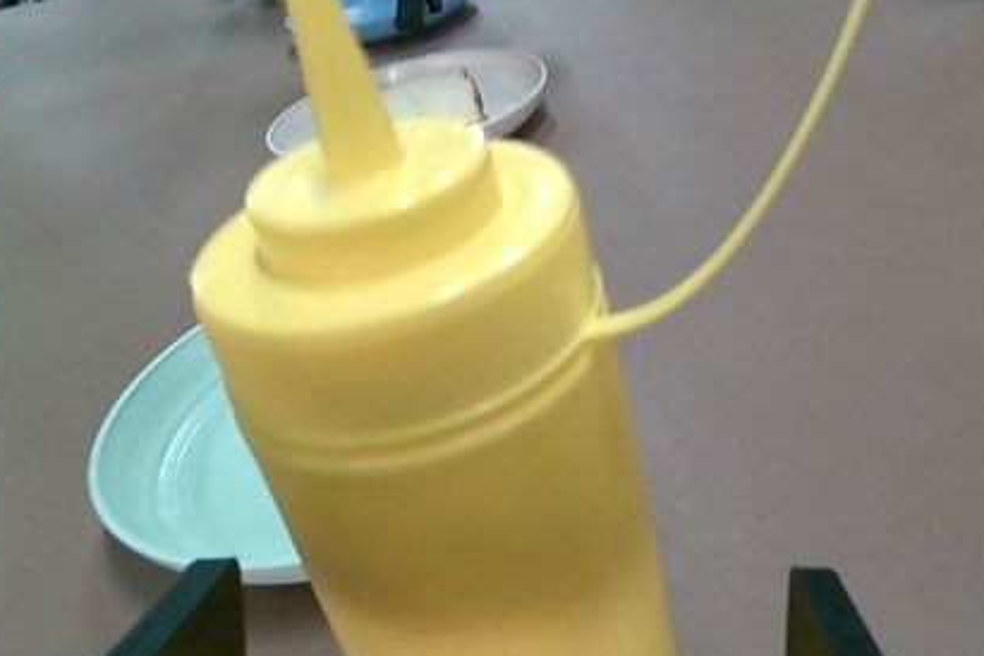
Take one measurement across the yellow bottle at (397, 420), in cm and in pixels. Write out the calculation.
Actual size ≈ 5.4 cm
Edge pixels: (257, 457), (619, 364)
Size in the image = √((619 − 257)² + (457 − 364)²) = 374 px
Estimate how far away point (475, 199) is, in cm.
12.4
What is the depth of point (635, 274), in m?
0.436
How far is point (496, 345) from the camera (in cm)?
12.2
